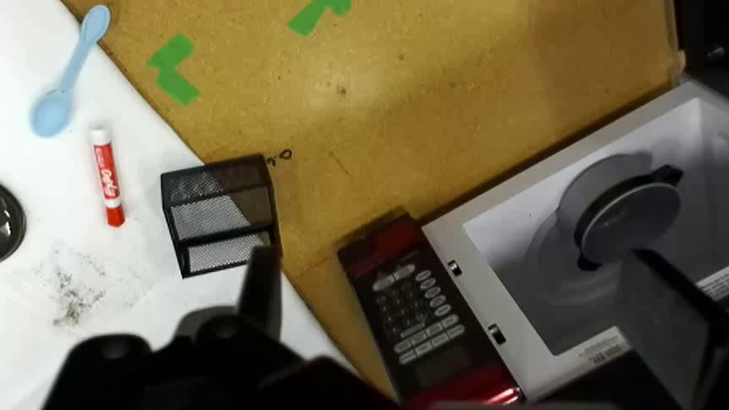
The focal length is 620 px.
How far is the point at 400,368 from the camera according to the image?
0.61 meters

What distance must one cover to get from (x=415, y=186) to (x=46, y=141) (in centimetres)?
40.7

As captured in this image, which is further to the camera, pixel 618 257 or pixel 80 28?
pixel 618 257

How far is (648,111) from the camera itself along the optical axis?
0.74 meters

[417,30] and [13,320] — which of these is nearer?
[417,30]

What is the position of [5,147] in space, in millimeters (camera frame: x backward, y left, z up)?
(-586, 347, 55)

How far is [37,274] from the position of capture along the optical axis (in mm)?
682

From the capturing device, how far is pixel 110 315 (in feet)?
2.44

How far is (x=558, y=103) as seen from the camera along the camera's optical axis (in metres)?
0.74

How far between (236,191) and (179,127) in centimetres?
9.0

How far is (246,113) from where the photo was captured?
64.1 cm

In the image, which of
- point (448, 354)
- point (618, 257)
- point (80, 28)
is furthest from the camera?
point (618, 257)

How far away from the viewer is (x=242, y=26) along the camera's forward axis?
0.58 m

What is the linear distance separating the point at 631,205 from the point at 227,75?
467mm

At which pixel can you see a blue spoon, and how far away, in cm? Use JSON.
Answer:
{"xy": [72, 70], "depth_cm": 55.8}

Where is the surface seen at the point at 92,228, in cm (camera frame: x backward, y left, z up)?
(-66.6, 29.6, -2.5)

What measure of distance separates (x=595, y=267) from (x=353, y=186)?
0.34 m

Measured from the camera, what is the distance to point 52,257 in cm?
67.4
